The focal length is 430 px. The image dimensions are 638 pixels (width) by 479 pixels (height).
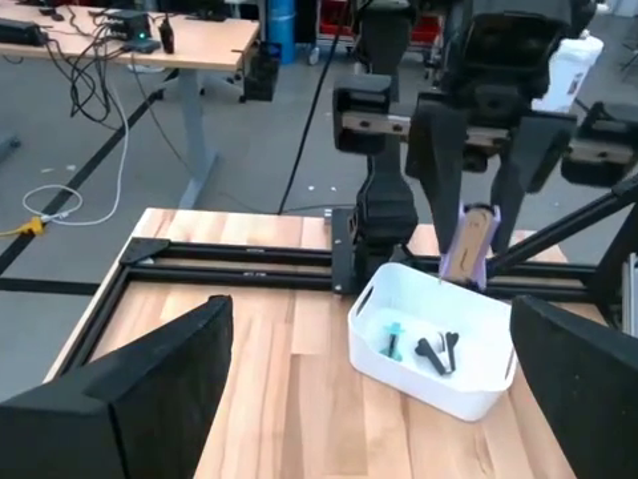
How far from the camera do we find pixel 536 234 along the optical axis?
1.964ft

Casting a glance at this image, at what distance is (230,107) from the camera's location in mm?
3346

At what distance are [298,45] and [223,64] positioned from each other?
9.022ft

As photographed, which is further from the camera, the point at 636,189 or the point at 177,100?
the point at 177,100

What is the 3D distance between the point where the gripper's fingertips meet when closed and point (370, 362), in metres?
0.442

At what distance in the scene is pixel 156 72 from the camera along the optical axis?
134.77 inches

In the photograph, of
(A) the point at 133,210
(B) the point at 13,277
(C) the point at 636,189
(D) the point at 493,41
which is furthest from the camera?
(A) the point at 133,210

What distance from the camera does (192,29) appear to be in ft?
6.852

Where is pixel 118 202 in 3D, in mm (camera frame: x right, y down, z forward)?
(-1047, -191, 2300)

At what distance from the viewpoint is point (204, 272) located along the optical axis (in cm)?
66.0

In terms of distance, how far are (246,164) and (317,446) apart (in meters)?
2.365

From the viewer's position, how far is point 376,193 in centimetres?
57.2

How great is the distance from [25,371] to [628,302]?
1740mm

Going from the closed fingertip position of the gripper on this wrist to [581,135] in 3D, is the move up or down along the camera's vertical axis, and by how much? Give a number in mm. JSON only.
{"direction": "up", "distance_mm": 82}

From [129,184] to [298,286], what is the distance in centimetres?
208.9

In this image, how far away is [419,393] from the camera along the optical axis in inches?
20.16

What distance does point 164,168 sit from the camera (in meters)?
2.580

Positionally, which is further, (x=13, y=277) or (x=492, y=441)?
(x=13, y=277)

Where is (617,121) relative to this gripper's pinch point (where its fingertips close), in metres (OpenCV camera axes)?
(0.152, -0.086, 0.124)

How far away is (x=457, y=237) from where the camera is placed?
225 millimetres

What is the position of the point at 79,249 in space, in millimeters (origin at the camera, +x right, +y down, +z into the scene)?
(-1092, 46, 2003)

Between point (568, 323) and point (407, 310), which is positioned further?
point (407, 310)

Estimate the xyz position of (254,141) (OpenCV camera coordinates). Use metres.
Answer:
(-0.429, -0.656, 2.919)

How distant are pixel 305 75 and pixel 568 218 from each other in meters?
3.816

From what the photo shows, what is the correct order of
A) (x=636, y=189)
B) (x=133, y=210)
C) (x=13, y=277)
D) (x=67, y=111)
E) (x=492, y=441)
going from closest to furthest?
1. (x=492, y=441)
2. (x=636, y=189)
3. (x=13, y=277)
4. (x=133, y=210)
5. (x=67, y=111)

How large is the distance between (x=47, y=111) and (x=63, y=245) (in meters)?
1.574

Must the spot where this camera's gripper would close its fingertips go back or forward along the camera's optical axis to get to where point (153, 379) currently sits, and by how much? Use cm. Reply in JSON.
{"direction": "back", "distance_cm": 3.9}
